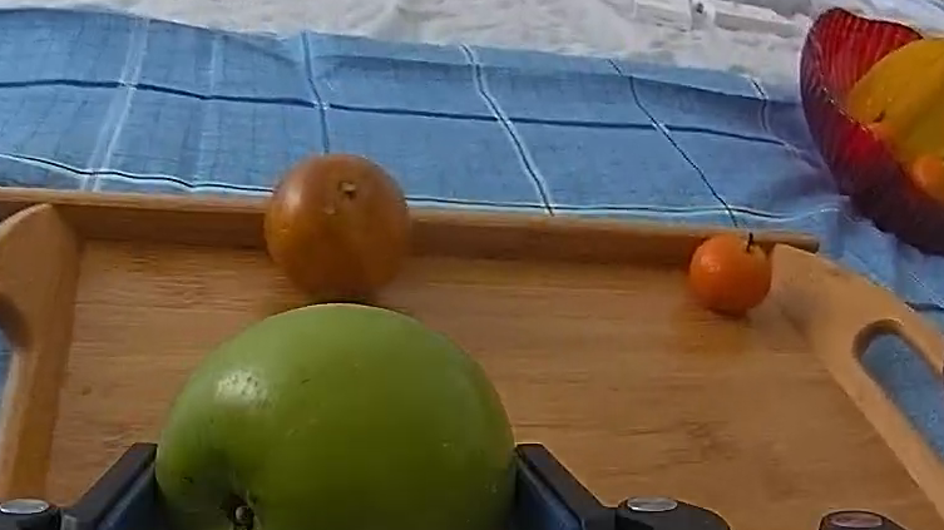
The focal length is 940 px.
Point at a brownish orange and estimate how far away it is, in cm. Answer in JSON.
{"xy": [339, 223], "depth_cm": 32.7}
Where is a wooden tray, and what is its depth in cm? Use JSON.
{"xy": [599, 399], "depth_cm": 32.0}
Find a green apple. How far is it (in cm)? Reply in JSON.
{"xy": [336, 474], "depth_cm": 11.9}
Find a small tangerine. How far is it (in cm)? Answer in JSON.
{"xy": [731, 273], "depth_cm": 37.0}
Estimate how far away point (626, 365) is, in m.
0.338
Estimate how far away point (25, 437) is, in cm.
25.5
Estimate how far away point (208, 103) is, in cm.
51.3
